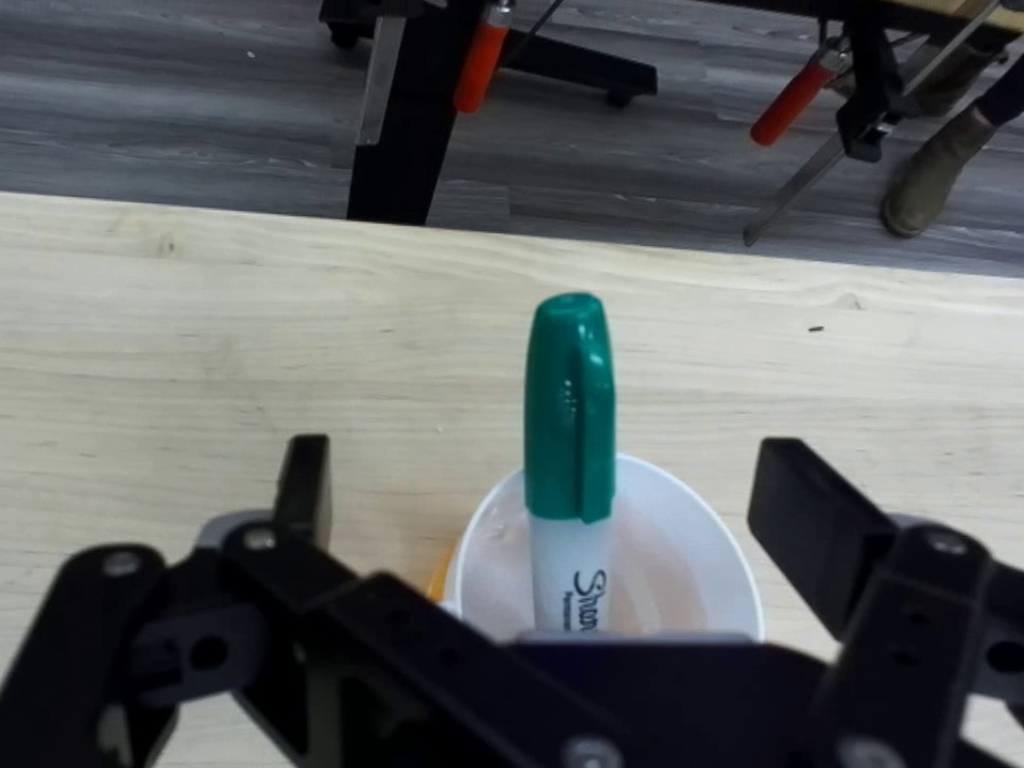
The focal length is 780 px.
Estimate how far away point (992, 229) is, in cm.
161.2
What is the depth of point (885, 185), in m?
1.62
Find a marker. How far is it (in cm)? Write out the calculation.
Location: (570, 415)
Opposite edges: (524, 463), (615, 463)
Apparent size = 615 - 524 = 91 px
Physical size ≈ 2.0 cm
Depth = focal length * physical size / apparent size = 780 * 2.0 / 91 = 17.1 cm
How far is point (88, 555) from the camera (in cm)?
10.7
